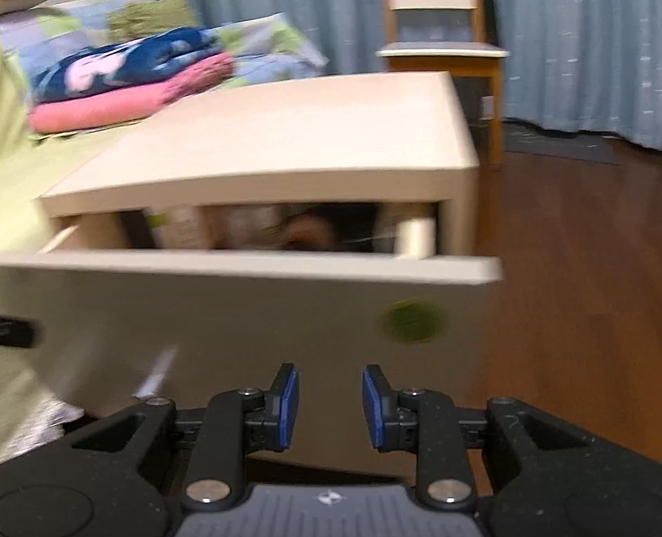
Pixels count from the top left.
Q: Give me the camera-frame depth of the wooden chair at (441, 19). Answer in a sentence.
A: It's 132.3cm away.
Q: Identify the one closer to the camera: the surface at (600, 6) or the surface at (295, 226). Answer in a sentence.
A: The surface at (295, 226) sits closer.
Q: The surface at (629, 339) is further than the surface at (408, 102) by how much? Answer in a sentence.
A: Depth difference is 30.0cm.
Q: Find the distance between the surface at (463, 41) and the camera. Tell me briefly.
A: 135.5cm from the camera.
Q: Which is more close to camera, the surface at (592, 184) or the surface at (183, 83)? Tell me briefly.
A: Should be the surface at (183, 83).
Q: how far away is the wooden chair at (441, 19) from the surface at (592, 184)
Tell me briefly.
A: 82.4cm or so.
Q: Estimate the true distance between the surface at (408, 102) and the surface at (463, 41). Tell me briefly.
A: 127.4cm or so.
